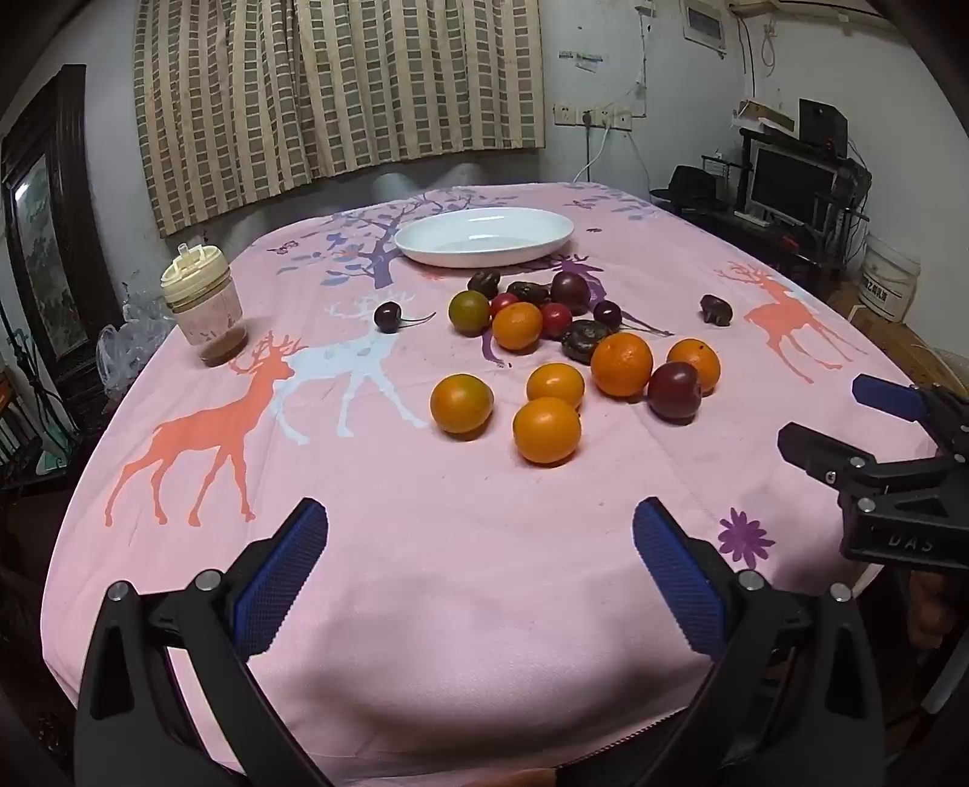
**Turn this picture through a half turn: is the jar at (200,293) then on the left or right of it?
[A] left [B] right**
B

**Drag the jar horizontally toward the nearest side edge of the frame. Which of its sides is at the front, left or right?
[A] right [B] left**
B

